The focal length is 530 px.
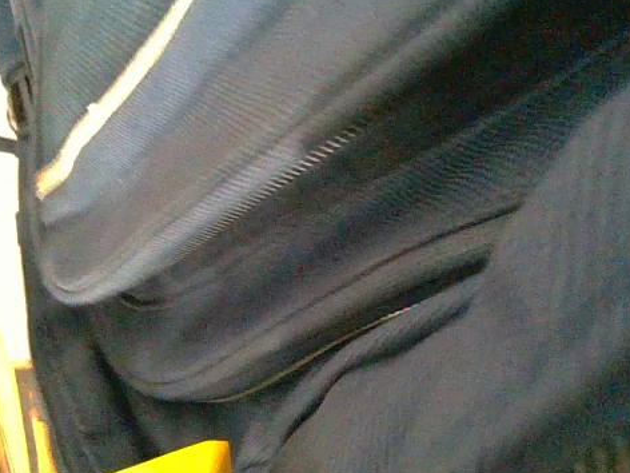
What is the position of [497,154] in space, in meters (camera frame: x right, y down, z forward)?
(0.034, -0.015, 0.102)

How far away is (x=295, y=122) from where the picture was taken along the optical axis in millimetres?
110

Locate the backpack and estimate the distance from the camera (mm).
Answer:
(373, 211), 116 mm

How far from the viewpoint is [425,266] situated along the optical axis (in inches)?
4.31

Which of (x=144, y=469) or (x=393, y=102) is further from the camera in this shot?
(x=393, y=102)

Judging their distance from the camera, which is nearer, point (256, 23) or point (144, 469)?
point (144, 469)

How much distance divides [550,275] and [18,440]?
437 mm

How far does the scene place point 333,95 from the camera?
0.342 ft

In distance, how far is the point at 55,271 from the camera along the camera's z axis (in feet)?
0.544

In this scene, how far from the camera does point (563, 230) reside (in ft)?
0.223

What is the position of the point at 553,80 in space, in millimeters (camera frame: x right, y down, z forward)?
(42, -27, 96)

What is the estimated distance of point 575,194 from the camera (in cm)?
6.9

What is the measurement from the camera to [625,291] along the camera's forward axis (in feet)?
0.192

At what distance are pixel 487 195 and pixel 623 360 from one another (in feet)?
0.168

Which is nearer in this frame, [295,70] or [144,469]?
[144,469]

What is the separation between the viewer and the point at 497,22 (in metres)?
0.089

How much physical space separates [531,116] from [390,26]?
30mm

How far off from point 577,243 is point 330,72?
0.190ft
